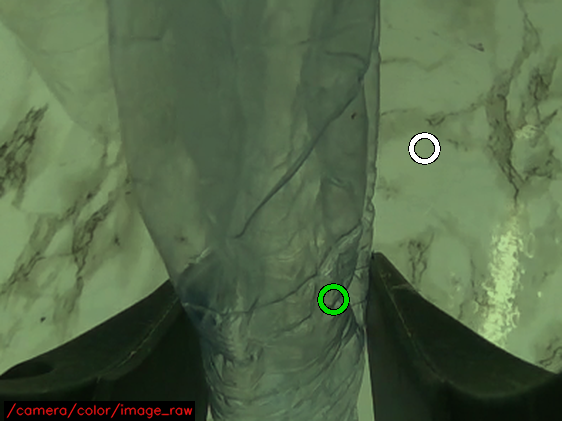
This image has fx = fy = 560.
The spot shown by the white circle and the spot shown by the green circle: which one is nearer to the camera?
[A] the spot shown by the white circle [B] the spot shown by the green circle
[B]
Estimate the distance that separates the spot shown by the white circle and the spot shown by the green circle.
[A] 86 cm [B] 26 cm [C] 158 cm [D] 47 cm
[B]
